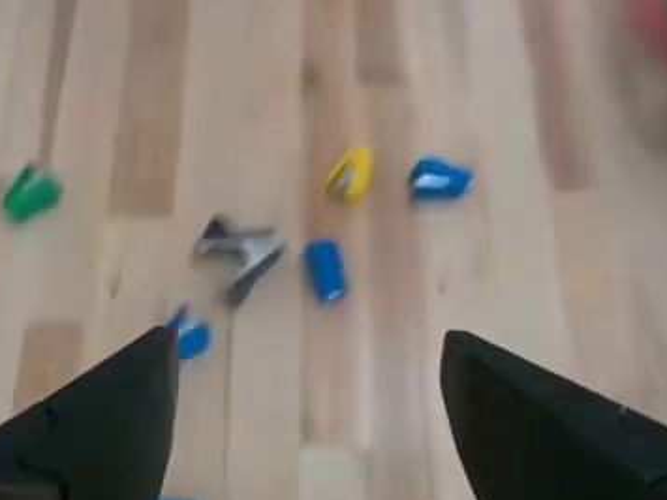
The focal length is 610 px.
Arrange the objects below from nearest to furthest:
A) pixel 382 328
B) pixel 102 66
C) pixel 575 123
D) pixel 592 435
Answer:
pixel 592 435 → pixel 382 328 → pixel 102 66 → pixel 575 123

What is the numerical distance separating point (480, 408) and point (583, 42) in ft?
1.588

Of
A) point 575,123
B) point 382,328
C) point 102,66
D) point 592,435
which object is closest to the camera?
point 592,435

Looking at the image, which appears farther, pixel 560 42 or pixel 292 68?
pixel 560 42

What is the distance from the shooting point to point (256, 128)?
1.447ft

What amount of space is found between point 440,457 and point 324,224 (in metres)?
0.165

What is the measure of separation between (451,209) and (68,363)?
0.907 feet

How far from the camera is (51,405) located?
0.070 meters

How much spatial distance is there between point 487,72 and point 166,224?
0.888 ft

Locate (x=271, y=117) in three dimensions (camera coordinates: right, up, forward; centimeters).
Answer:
(-4.7, 9.7, 44.6)

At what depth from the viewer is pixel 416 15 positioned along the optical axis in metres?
0.495

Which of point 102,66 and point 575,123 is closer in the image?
point 102,66

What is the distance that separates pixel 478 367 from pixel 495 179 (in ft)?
1.236

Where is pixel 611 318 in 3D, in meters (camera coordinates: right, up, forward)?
(0.180, -0.045, 0.426)

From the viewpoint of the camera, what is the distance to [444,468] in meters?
0.377

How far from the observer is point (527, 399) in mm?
81

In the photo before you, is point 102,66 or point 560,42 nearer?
point 102,66

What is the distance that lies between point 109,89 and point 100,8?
0.077 metres

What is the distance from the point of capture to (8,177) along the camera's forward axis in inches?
15.77

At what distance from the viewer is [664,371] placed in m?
0.418

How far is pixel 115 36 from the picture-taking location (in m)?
0.453

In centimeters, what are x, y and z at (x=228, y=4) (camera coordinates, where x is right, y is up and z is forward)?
(-8.4, 19.5, 47.7)

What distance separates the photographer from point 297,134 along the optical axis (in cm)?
44.4
